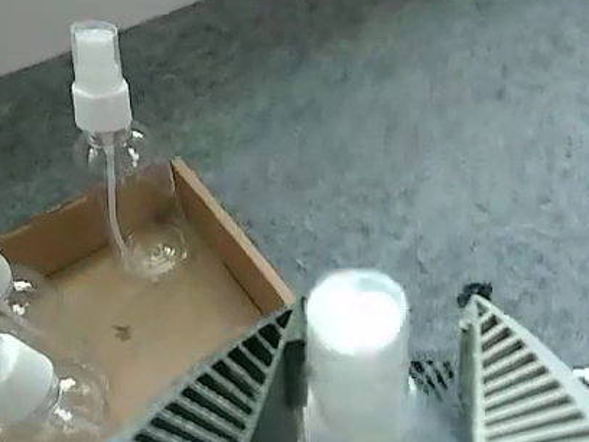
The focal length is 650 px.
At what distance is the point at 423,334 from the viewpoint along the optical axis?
1.082ft

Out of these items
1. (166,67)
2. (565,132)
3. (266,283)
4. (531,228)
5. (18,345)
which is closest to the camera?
(18,345)

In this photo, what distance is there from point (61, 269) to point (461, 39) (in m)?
0.321

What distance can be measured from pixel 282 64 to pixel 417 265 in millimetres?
193

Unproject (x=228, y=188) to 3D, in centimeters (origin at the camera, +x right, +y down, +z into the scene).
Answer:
(-4.0, -2.0, 39.6)

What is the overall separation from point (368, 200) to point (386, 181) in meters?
0.019

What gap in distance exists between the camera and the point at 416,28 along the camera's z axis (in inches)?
19.33

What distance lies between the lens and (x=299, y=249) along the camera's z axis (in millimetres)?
366

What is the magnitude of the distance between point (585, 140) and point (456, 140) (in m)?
0.083

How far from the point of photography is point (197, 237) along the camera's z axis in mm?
373

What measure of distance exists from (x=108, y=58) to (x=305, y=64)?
0.226 metres

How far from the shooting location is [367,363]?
0.118 meters

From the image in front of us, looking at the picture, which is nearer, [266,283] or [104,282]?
[266,283]

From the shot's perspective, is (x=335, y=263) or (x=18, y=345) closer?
(x=18, y=345)

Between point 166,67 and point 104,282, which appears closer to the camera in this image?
point 104,282

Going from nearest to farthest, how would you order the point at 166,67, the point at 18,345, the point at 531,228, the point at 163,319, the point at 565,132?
the point at 18,345 → the point at 163,319 → the point at 531,228 → the point at 565,132 → the point at 166,67

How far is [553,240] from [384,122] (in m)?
0.133

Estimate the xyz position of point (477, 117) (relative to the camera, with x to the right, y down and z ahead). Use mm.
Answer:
(122, -69, 428)

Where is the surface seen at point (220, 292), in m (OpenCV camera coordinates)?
(-0.040, 0.038, 0.351)

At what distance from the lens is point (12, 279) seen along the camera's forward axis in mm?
240

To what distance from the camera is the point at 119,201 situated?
1.031ft

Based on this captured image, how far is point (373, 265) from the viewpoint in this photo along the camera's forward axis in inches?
14.07

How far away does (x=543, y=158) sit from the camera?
0.403m
